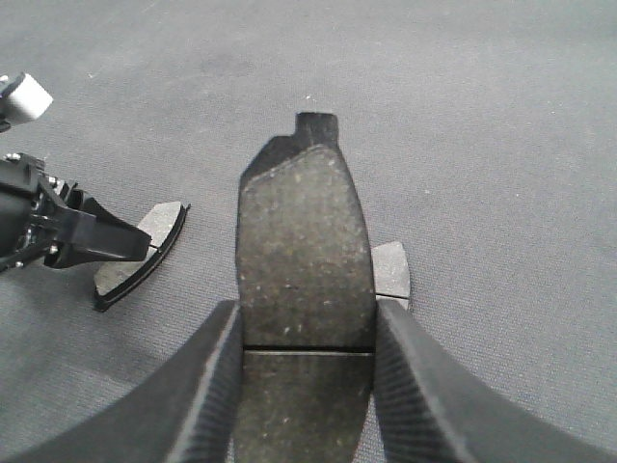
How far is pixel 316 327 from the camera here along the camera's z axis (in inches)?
4.49

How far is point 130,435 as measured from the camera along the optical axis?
6.4 centimetres

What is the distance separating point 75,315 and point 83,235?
0.361ft

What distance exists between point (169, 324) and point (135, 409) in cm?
30.6

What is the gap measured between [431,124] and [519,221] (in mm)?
135

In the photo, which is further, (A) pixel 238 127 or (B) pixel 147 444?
(A) pixel 238 127

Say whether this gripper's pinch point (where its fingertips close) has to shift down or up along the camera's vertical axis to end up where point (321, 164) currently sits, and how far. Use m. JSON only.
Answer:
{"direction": "up", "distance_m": 0.042}

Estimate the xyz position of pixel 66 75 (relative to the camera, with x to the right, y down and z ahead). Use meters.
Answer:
(-0.305, -0.175, 0.602)

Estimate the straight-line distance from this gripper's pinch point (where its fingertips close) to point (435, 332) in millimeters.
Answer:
236

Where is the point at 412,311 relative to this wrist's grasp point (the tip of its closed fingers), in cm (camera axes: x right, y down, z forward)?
(7.4, 3.9, 22.5)

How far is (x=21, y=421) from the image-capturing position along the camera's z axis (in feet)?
1.08

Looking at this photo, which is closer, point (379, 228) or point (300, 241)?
point (300, 241)

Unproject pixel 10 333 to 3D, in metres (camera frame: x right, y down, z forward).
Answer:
(-0.234, 0.092, 0.374)

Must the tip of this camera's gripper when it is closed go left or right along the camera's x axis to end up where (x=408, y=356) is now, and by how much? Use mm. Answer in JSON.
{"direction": "right", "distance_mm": 18}

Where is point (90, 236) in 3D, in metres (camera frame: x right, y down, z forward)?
(-0.140, 0.014, 0.306)

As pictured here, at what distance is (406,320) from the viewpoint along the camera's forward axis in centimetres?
10.4

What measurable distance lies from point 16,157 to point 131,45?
0.40m

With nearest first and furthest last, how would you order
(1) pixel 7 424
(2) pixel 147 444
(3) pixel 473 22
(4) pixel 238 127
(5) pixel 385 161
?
(2) pixel 147 444, (1) pixel 7 424, (5) pixel 385 161, (4) pixel 238 127, (3) pixel 473 22

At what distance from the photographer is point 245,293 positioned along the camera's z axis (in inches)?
4.46

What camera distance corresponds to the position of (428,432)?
0.08 m

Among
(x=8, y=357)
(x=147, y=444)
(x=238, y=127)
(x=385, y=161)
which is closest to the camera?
(x=147, y=444)

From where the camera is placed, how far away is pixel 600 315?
328mm

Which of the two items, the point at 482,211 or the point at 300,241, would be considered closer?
the point at 300,241

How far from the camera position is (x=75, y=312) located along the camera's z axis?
0.38 meters

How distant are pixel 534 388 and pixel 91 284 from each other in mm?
338

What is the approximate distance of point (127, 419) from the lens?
6.8 cm

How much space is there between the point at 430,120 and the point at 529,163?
0.336ft
